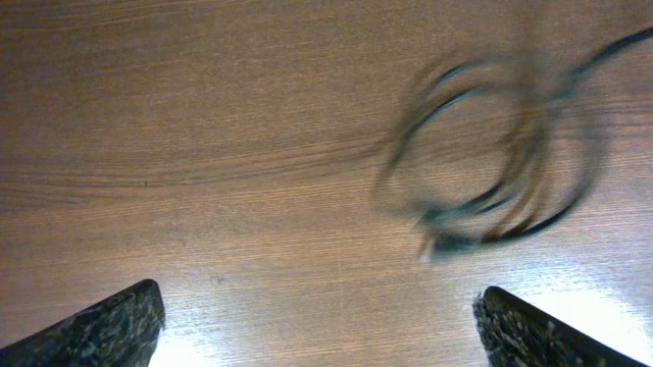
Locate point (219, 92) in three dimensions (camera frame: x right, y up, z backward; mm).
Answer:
(-102, 87, -314)

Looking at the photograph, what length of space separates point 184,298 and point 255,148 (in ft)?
0.545

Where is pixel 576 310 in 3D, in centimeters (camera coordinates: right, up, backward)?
(23.5, -11.9, -30.8)

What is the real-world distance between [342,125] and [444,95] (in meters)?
0.097

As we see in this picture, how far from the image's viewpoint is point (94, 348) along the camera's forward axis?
0.067 metres

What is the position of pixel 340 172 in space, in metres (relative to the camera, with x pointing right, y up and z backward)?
(0.012, 0.011, -0.312)

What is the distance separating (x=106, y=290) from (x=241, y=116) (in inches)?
8.80

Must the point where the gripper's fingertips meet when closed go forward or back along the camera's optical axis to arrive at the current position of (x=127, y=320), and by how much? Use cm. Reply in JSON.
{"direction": "back", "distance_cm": 1.8}

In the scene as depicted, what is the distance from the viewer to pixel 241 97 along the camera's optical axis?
1.027 ft

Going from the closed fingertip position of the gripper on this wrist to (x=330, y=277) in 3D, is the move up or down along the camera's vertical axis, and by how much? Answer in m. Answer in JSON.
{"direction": "down", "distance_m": 0.056}

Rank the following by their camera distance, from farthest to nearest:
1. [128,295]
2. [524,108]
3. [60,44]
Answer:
[60,44], [524,108], [128,295]

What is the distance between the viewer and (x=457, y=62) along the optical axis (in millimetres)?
300

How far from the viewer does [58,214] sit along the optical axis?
0.330 m

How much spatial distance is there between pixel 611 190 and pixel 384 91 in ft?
0.744

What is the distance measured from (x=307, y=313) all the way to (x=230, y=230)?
0.362 feet

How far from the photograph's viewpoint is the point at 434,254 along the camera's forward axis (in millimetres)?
312

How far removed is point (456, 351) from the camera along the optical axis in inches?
12.46

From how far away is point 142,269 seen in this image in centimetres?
32.9

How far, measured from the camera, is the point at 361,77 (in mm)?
306

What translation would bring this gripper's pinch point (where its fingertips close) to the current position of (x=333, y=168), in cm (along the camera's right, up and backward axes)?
(0.7, 4.8, -21.7)

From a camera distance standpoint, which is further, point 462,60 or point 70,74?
point 70,74

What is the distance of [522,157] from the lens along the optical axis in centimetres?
30.2

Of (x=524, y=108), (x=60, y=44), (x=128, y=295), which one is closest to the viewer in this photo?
(x=128, y=295)

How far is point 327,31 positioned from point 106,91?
0.221 meters

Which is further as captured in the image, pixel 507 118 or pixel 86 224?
pixel 86 224

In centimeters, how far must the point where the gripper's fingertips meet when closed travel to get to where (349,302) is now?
23.9
